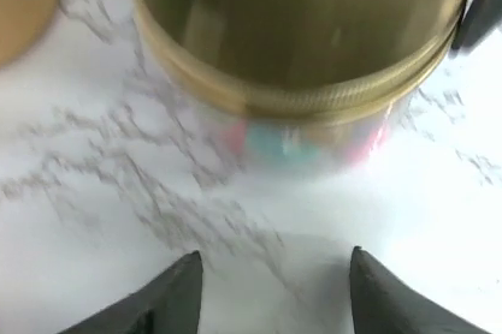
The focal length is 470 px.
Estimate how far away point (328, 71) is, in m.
0.11
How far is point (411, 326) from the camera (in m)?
0.09
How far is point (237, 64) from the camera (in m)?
0.11
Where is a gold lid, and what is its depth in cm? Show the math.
Position in the image: (282, 16)
Edges: (139, 17), (459, 17)
Size in pixels = 459 − 139 = 320 px
Real size ≈ 7.3 cm
Distance = focal length × real size ÷ size in pixels = 470 × 7.3 ÷ 320 = 10.7 cm
